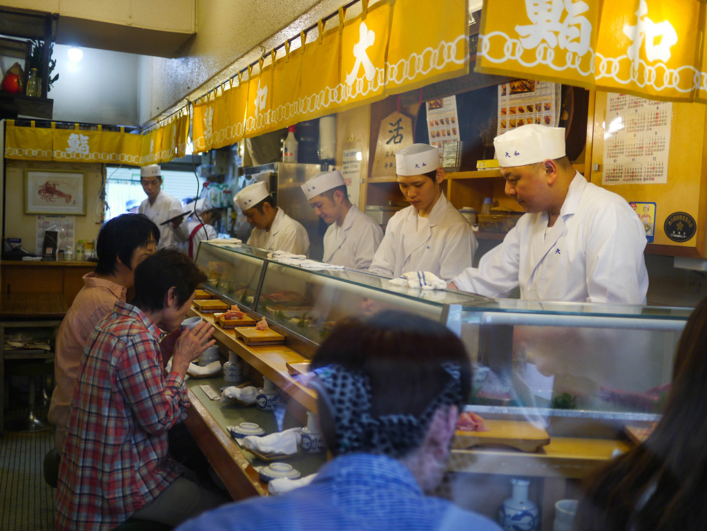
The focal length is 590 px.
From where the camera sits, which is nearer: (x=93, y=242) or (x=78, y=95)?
(x=93, y=242)

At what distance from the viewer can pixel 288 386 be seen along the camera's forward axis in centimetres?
231

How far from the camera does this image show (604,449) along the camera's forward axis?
1482 mm

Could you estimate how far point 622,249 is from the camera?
7.89 feet

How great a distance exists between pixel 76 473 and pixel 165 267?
78 cm

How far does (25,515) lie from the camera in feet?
11.9

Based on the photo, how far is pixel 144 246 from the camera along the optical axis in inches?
118

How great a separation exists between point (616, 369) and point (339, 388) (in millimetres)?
1041

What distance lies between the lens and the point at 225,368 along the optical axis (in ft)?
10.2

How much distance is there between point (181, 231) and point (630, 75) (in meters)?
6.15

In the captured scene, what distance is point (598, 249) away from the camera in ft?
8.11

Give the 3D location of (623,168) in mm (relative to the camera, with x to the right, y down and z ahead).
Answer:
(1284, -462, 2832)

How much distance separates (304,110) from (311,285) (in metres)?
1.11

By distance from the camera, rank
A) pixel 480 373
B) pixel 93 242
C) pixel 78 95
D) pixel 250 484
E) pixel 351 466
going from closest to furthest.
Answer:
pixel 351 466 → pixel 480 373 → pixel 250 484 → pixel 93 242 → pixel 78 95

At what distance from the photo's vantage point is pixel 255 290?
3590 millimetres

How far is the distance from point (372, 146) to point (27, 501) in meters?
3.55

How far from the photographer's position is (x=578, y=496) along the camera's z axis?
1309 mm

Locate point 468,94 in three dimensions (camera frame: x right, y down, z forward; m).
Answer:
(0.78, -1.15, 4.02)

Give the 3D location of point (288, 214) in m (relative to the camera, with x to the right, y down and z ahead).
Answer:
(-0.63, -0.49, 5.71)

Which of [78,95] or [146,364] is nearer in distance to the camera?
[146,364]

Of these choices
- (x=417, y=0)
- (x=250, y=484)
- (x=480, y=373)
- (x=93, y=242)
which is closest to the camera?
(x=480, y=373)

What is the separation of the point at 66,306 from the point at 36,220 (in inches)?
134

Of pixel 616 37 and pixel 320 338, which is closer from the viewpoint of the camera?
pixel 616 37
